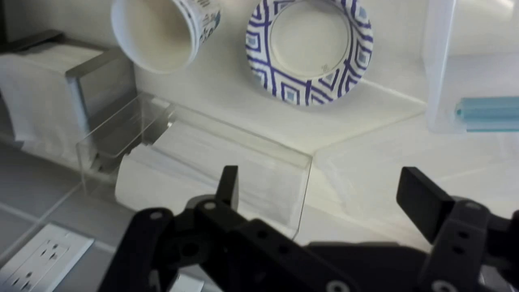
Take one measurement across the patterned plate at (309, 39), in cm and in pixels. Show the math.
Physical span ≈ 14.9 cm
Edge pixels: (247, 52), (371, 52)
Span in the image = 371 − 247 = 124 px
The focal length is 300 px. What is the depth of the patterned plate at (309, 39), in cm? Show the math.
Distance from the camera = focal length × physical span / span in the image = 300 × 14.9 / 124 = 36.0 cm
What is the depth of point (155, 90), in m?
0.498
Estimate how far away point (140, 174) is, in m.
0.472
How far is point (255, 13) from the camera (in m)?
0.346
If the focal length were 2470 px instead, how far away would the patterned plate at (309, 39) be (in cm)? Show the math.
Distance from the camera = focal length × physical span / span in the image = 2470 × 14.9 / 124 = 296.8 cm
